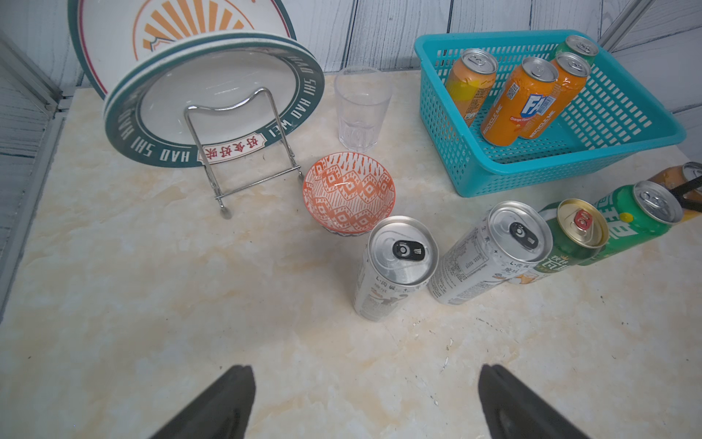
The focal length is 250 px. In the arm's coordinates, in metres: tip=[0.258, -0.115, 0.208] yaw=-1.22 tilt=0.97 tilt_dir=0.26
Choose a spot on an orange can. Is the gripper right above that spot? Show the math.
Orange can: at (527, 87)
Where the gripper would land: (337, 373)
Offset right in the image ≈ 0.249 m
Offset up in the image ≈ 0.333 m
Image right, in the arm's axes = (cos(yaw), sin(yaw)) = (cos(-1.22), sin(-1.22)) = (0.344, -0.939)
Image up, in the arm's axes = (-sin(yaw), cos(yaw)) = (0.939, 0.344)
Move = offset right * image right + offset up * image up = 0.249 * (0.344, -0.939) + 0.333 * (0.939, 0.344) = (0.398, -0.119) m
Target = tip + move = (0.258, -0.115) + (0.398, -0.119) = (0.656, -0.234) m
Length of the move = sqrt(0.398^2 + (-0.119)^2) = 0.415 m
Lined up (within 0.02 m)? 0.415 >= 0.02, so no
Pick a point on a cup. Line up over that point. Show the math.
Cup: at (354, 115)
Where the gripper would land: (337, 373)
Offset right in the image ≈ 0.009 m
Offset up in the image ≈ 0.290 m
Image right, in the arm's axes = (cos(yaw), sin(yaw)) = (cos(-1.22), sin(-1.22)) = (0.344, -0.939)
Image up, in the arm's axes = (-sin(yaw), cos(yaw)) = (0.939, 0.344)
Move = offset right * image right + offset up * image up = 0.009 * (0.344, -0.939) + 0.290 * (0.939, 0.344) = (0.275, 0.091) m
Target = tip + move = (0.258, -0.115) + (0.275, 0.091) = (0.533, -0.024) m
Length of the move = sqrt(0.275^2 + 0.091^2) = 0.290 m
Lined up already (within 0.02 m)? 0.290 >= 0.02, so no
